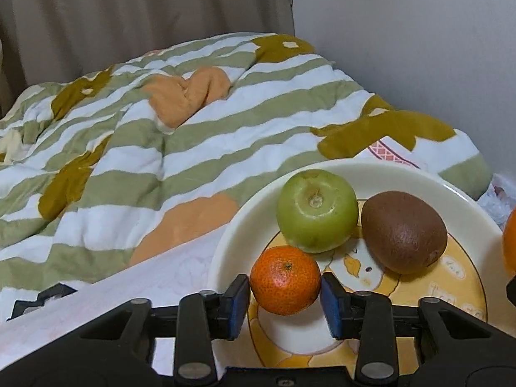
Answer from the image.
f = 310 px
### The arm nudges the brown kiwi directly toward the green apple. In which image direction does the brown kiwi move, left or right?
Left.

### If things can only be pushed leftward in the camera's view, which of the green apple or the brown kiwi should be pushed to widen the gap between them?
The green apple.

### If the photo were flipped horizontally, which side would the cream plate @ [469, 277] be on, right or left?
Left.

